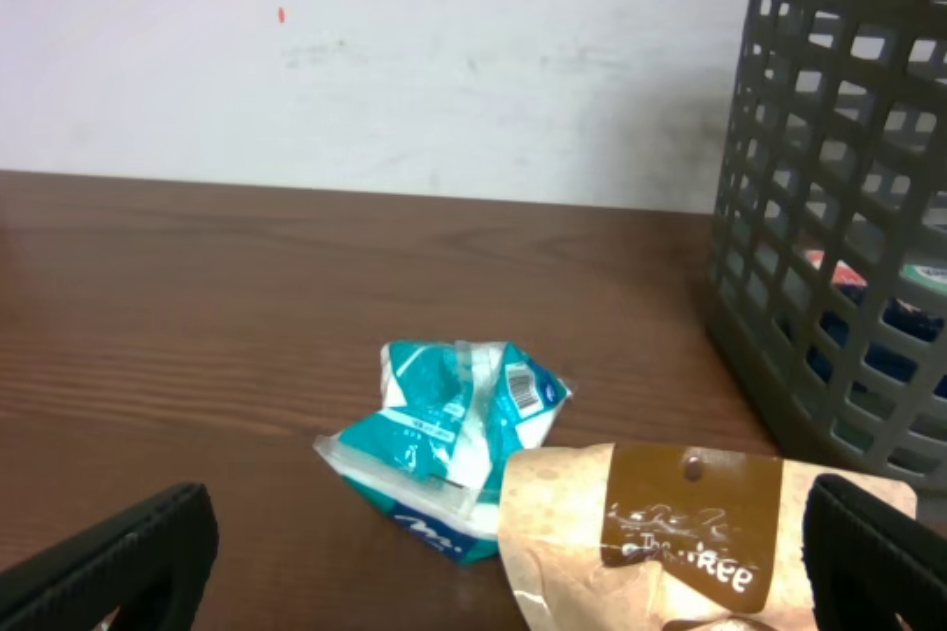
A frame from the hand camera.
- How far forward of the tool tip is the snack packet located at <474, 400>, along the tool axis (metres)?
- 0.15 metres.
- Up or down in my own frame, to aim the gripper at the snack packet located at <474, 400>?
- Down.
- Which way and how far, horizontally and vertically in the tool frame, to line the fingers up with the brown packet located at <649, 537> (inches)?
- 3 inches to the right and 4 inches down.
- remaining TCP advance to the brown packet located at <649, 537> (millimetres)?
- 95 millimetres.
